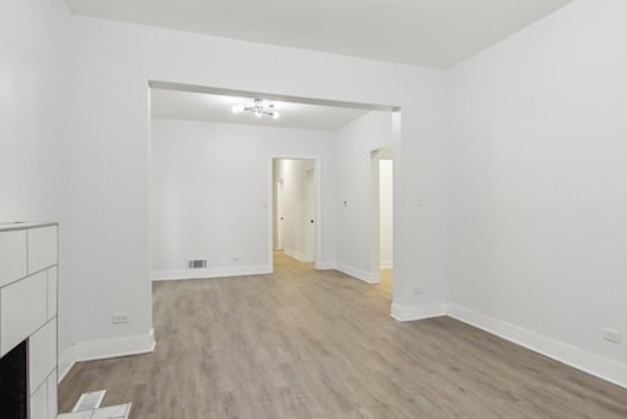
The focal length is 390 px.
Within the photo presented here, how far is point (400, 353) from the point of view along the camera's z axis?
10.3 ft

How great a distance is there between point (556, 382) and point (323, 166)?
6003 mm

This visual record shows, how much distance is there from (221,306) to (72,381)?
7.06ft

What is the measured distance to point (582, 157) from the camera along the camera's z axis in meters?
2.73

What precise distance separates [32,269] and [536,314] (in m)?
3.51

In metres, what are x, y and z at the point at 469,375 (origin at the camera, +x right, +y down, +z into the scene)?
(1.15, 1.22, 2.67)

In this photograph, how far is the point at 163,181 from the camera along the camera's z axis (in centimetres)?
714

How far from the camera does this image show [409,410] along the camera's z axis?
2.22 m

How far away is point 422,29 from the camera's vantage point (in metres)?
3.42

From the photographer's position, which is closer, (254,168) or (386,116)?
(386,116)

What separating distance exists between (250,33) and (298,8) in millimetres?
636

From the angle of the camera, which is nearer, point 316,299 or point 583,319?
point 583,319

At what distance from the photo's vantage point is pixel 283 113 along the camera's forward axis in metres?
6.51

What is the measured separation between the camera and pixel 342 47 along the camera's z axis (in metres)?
3.87

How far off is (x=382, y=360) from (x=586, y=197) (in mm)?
2023

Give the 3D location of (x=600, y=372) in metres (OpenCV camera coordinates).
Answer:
(2.07, 1.18, 2.50)

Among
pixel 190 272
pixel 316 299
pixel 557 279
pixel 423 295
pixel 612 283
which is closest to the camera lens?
pixel 612 283

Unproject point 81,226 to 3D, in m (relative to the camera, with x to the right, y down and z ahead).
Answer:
(-1.85, 0.15, 3.41)

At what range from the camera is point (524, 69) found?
3308 mm

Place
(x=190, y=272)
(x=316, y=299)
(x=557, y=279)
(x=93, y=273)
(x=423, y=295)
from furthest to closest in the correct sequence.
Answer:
1. (x=190, y=272)
2. (x=316, y=299)
3. (x=423, y=295)
4. (x=93, y=273)
5. (x=557, y=279)

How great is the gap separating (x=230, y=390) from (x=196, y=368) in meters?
0.53

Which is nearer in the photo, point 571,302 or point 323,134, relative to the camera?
point 571,302

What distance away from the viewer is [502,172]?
3.53 metres
